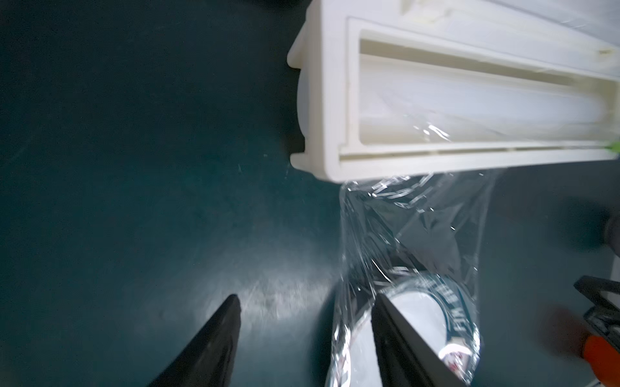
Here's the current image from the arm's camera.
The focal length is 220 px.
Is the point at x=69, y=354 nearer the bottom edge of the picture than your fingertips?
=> yes
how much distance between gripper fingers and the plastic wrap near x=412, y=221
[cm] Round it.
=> 17 cm
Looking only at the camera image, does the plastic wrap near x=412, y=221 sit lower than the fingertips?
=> no
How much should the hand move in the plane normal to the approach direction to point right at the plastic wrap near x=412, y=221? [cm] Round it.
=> right 11 cm, then down 4 cm
